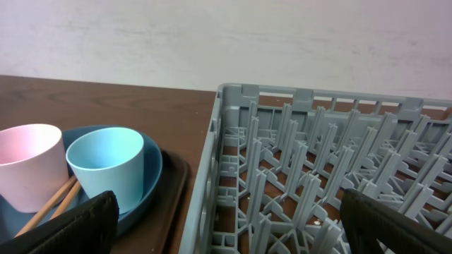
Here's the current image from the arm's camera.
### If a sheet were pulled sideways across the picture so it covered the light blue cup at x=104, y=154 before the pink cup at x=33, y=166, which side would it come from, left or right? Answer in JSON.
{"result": "right"}

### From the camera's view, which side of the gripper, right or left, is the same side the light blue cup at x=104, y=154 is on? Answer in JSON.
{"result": "left"}

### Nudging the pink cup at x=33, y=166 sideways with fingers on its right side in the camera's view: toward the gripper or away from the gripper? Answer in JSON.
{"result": "away from the gripper"}

